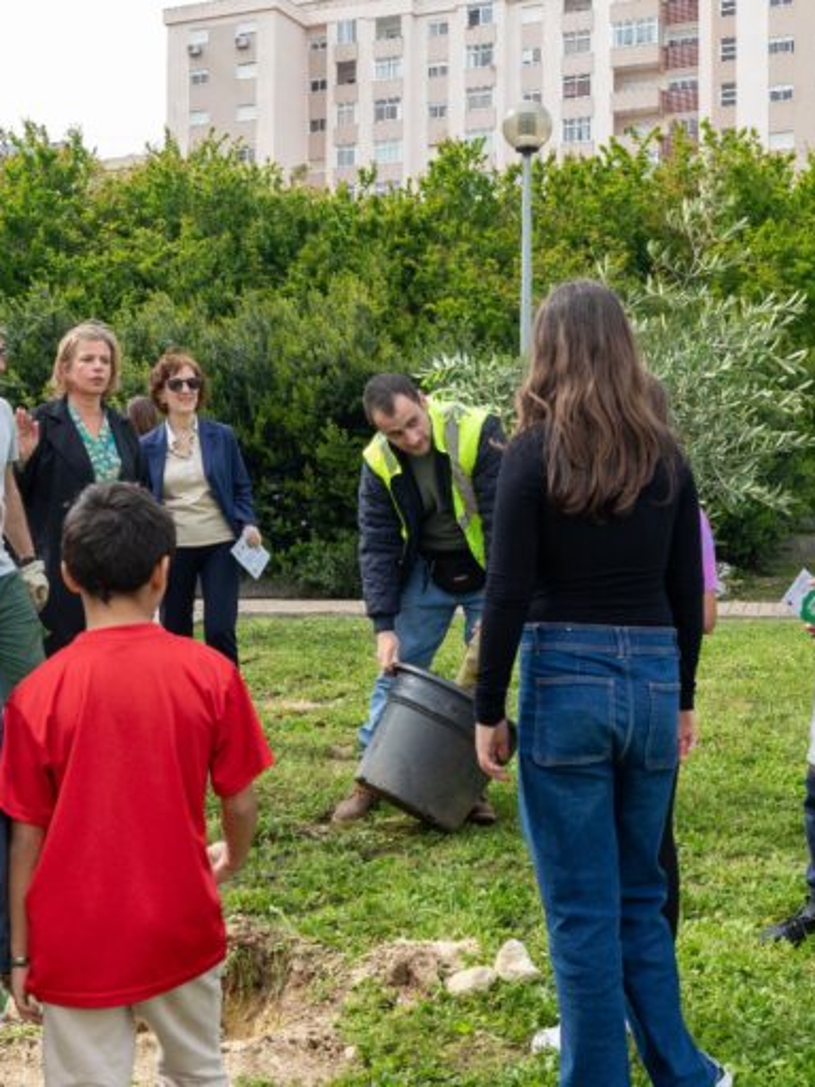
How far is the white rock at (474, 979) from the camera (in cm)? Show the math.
Opposite edges: (444, 987), (499, 974)
Physical size ≈ 15.1 cm
Size in the image = sqrt((499 - 444)^2 + (987 - 974)^2) = 57 px
Focal length ≈ 1430 px
Distance from the camera = focal length * physical size / size in the image = 1430 * 15.1 / 57 = 378.8 cm
